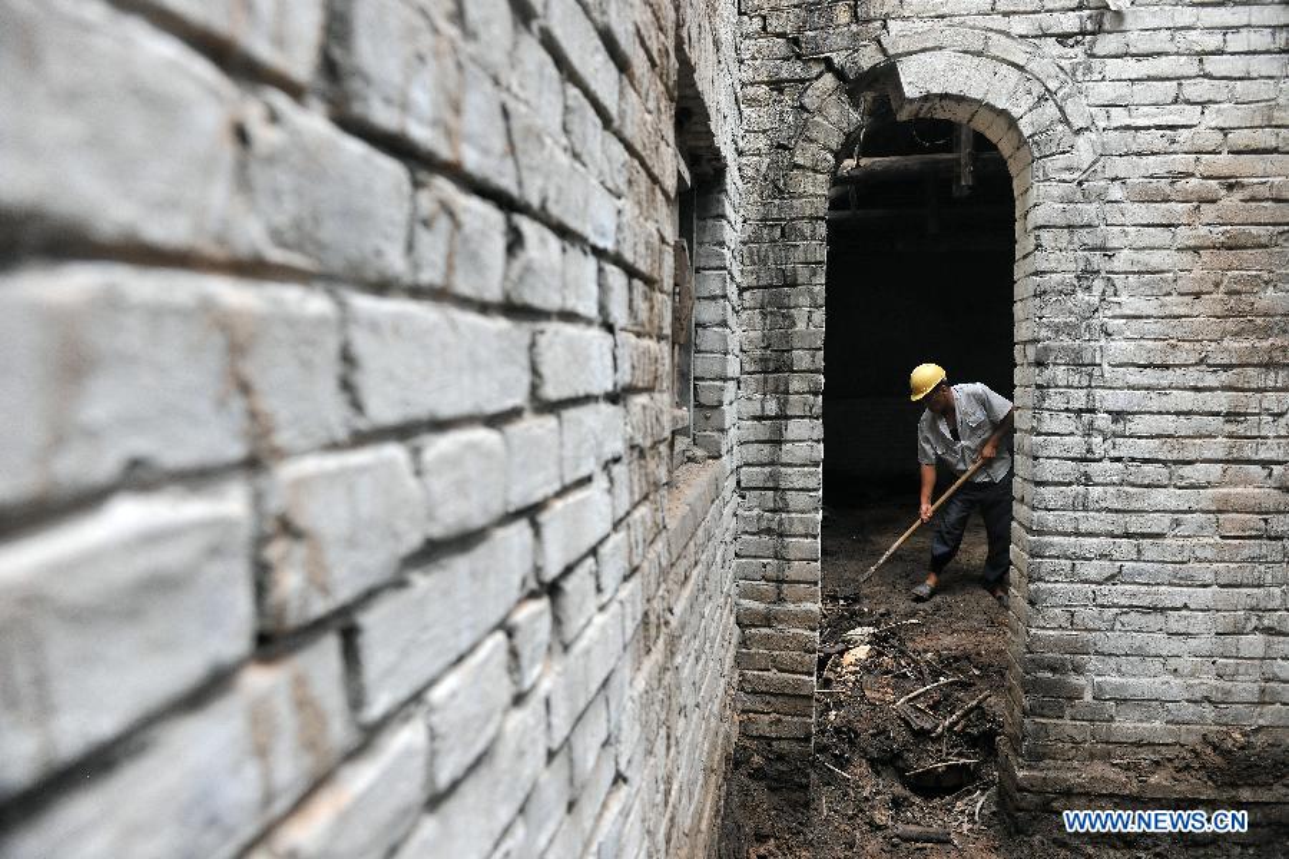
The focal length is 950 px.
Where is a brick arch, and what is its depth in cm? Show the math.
Location: (797, 268)
Edge pixels: (791, 738), (963, 33)
Apparent size = √((963 - 791)² + (738 - 33)²) = 726 px
Actual size ≈ 305.2 cm
Depth = focal length · actual size / apparent size = 950 · 305.2 / 726 = 399.4 cm
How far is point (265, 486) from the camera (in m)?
1.400
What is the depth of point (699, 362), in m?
3.693
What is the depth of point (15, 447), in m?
1.281
